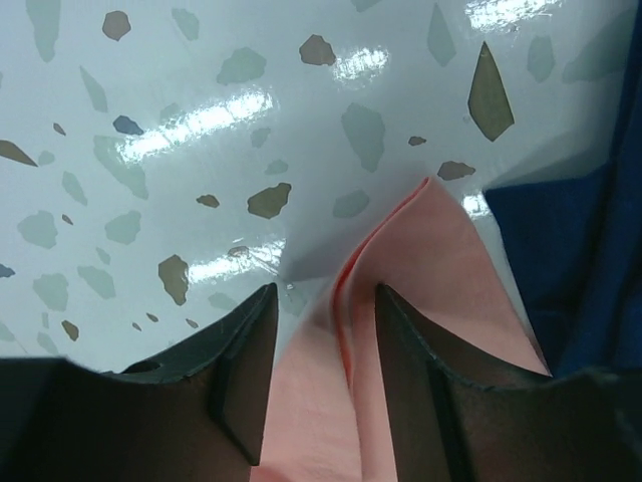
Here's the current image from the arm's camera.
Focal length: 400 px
Keeping the navy cloth at (572, 233) where it is, which way must the pink cloth at (326, 426) be moved to reach it, right or left?
(a) right
(b) left
a
i need to know: does the navy cloth at (572, 233) go farther from the camera or closer to the camera when it's moved to the pink cloth at (326, 426)?
(a) farther
(b) closer
a
Judging by the image, which way, down or up, should the pink cloth at (326, 426) go to reach the navy cloth at (572, 233)?
(a) down
(b) up
b
